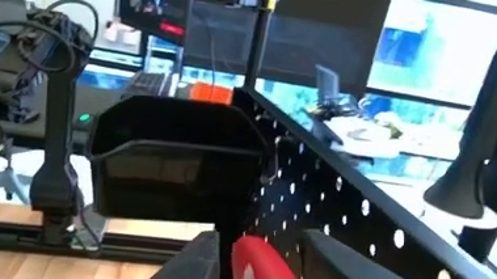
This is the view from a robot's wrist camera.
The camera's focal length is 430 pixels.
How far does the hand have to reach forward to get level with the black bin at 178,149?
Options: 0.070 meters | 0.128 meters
0.128 meters
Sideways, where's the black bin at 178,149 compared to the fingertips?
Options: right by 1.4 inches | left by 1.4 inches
left by 1.4 inches
